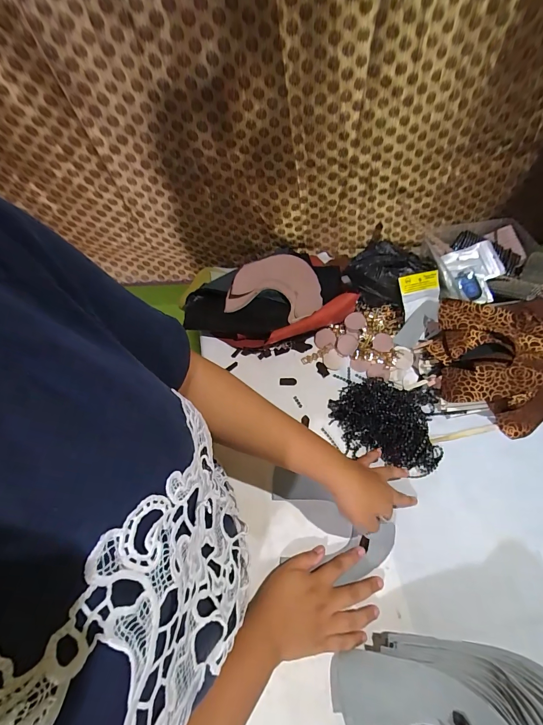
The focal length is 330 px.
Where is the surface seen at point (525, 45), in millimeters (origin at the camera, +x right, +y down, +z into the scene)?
(335, -418, 431)

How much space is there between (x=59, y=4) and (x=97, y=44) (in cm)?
4.4

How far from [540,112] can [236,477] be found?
719 mm

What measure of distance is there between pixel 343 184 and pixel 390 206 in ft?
0.37

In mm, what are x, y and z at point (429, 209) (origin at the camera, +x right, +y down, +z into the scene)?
(310, -299, 639)

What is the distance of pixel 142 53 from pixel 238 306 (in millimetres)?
356

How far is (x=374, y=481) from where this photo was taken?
0.38 m

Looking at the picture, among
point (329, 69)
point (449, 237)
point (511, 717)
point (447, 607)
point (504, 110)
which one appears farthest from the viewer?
point (449, 237)

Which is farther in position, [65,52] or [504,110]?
[504,110]

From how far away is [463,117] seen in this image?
49.8 cm

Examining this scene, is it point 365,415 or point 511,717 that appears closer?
point 511,717

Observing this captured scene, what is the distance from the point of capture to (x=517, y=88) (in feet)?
1.55

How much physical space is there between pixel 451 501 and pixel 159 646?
415mm

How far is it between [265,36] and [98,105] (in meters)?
0.24

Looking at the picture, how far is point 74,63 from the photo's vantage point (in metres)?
0.42

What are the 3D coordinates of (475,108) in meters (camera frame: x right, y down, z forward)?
(0.303, -0.378, 0.486)

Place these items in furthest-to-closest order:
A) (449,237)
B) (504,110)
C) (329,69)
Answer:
(449,237)
(504,110)
(329,69)

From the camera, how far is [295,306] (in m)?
0.62

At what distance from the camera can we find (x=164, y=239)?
0.66m

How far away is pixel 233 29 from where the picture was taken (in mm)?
407

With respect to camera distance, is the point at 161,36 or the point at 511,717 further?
the point at 161,36

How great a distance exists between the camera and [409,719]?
12.21 inches

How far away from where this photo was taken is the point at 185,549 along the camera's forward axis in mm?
199
